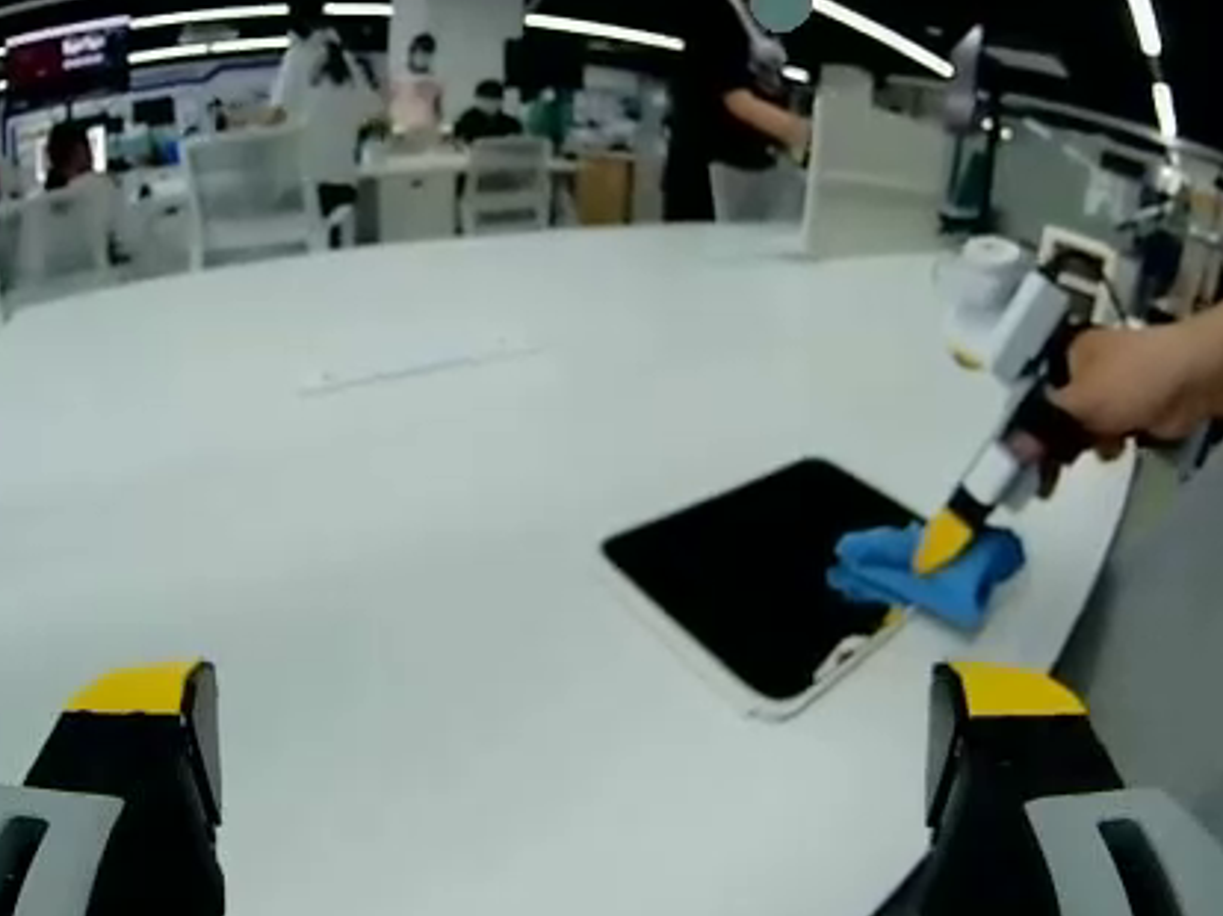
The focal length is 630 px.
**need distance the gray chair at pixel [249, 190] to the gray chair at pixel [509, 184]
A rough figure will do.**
171 cm

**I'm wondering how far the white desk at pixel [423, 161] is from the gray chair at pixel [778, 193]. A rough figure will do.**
199 cm

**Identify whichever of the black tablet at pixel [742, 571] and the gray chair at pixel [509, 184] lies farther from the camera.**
The gray chair

